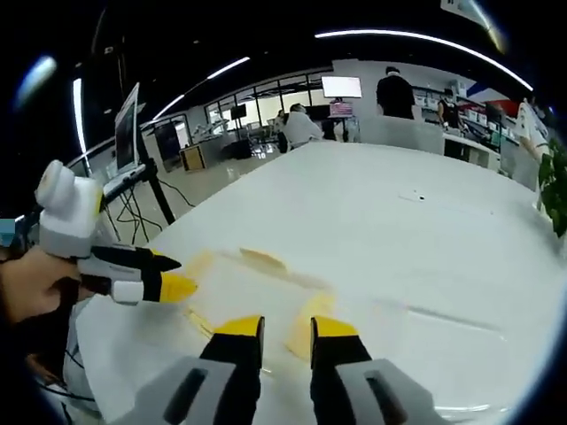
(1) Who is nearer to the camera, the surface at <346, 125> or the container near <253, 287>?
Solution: container near <253, 287>
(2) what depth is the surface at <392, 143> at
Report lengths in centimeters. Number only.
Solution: 74.8
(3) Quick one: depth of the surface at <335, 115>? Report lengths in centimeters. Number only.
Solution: 221.2
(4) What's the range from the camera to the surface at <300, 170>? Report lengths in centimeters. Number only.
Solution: 53.9
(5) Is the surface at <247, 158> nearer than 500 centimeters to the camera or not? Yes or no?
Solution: yes
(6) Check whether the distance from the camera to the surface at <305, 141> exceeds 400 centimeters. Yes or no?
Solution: no
